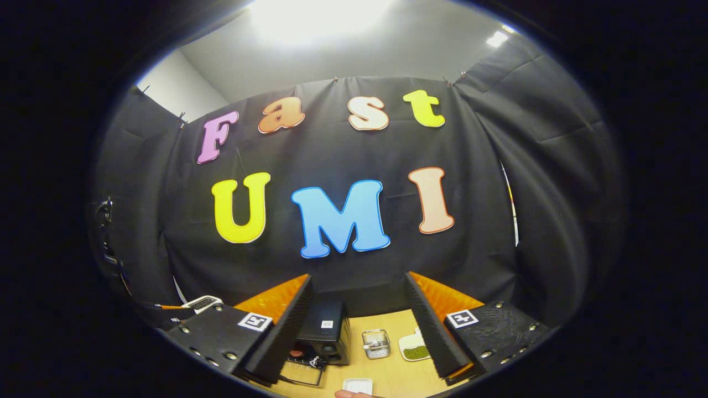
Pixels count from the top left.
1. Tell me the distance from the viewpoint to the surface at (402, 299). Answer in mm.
614 mm
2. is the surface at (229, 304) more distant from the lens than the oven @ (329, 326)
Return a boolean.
True
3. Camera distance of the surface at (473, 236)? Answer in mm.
653 mm
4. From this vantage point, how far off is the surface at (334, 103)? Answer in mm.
745 mm
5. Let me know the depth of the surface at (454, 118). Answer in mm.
753 mm
